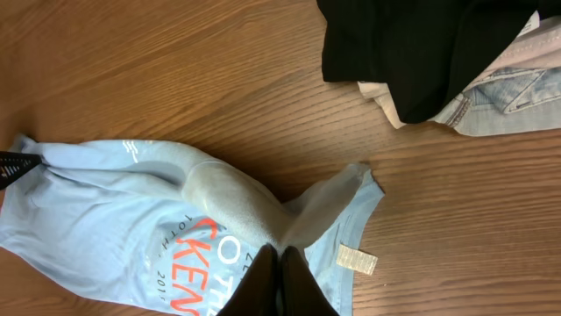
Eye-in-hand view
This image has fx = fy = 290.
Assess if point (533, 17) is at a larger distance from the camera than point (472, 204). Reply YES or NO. NO
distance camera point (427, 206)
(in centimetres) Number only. 32.9
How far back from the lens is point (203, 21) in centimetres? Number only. 40.0
